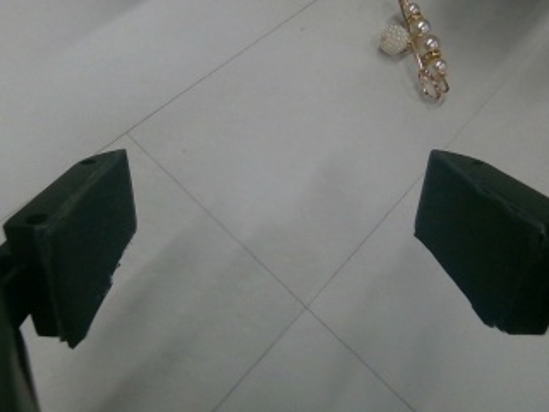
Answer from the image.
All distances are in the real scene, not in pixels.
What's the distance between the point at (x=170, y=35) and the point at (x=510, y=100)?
153 mm
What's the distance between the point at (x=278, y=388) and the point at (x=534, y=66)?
182 mm
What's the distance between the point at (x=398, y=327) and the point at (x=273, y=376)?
44 mm
